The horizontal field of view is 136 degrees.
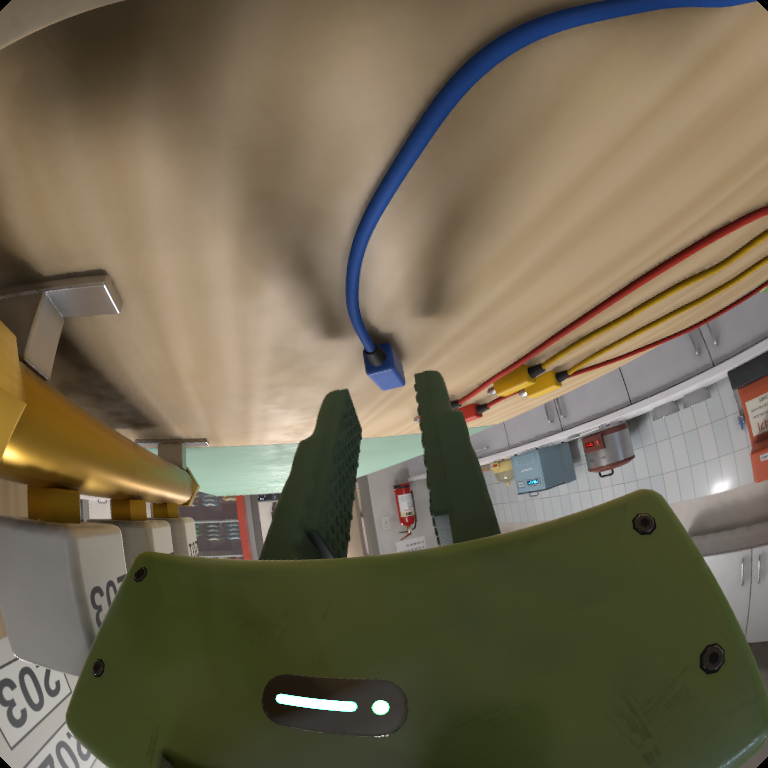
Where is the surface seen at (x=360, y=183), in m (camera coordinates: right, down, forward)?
(-0.005, -0.044, 0.062)

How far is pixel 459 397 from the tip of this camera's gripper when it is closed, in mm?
118

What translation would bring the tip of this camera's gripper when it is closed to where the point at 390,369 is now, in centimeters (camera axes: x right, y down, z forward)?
(0.1, -0.8, -1.2)

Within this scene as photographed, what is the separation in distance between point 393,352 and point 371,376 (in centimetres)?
1.4

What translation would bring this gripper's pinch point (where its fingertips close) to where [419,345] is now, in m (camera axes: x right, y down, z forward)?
(0.015, -0.019, 0.001)

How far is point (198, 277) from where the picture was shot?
0.256 ft

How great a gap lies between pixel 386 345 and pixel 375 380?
0.056ft

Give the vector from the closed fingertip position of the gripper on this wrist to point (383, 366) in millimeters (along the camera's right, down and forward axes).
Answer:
(-2, -9, -12)

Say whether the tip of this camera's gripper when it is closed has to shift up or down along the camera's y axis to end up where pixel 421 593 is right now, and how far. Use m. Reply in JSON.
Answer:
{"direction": "down", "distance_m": 0.027}

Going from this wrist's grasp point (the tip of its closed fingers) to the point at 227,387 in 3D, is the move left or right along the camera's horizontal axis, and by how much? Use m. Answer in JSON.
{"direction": "left", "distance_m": 0.083}

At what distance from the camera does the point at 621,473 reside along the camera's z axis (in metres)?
1.504

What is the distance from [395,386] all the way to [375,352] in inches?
1.33

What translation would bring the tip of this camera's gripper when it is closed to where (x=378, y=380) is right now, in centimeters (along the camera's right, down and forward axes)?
(-0.4, -0.3, -0.2)

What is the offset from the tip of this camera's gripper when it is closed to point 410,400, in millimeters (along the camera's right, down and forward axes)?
(18, 10, 87)

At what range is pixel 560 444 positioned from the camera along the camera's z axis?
1.743 meters

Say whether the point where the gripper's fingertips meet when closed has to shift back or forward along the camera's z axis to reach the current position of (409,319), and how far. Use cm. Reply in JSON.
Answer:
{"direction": "back", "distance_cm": 2.3}

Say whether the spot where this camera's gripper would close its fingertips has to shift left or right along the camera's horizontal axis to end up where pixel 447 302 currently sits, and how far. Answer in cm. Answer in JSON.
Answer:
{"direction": "right", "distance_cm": 2.2}

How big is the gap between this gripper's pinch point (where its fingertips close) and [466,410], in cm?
14.9

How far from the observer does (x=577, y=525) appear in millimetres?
40

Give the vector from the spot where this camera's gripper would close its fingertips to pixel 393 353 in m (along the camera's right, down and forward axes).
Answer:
(0.003, -0.015, -0.007)
